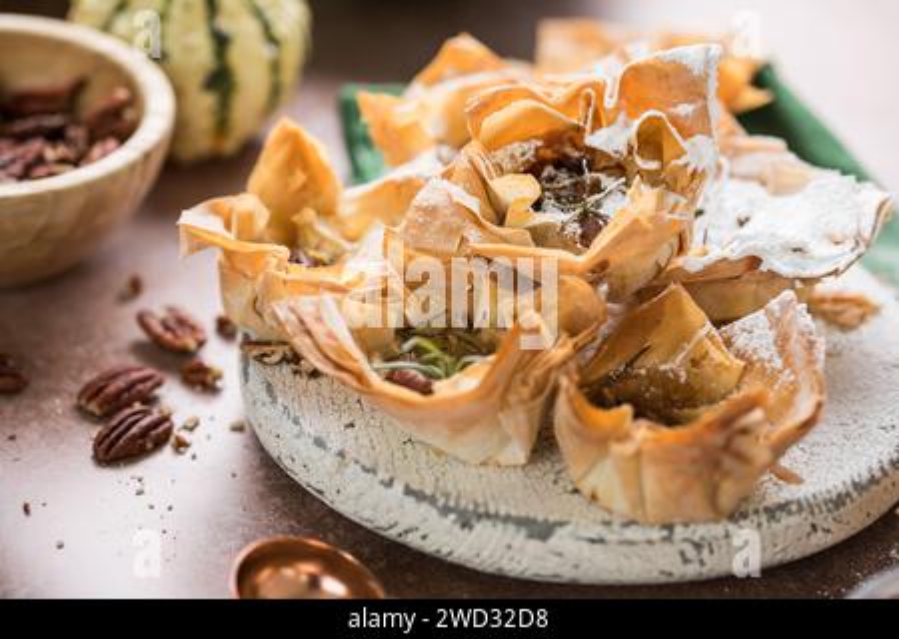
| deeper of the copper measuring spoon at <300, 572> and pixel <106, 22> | pixel <106, 22> |
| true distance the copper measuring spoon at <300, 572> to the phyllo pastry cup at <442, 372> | 6.9 cm |
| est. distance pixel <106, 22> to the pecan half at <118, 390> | 17.8 cm |
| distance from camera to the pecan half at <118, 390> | 62.4 cm |
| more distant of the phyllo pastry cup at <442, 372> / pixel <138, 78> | pixel <138, 78> |
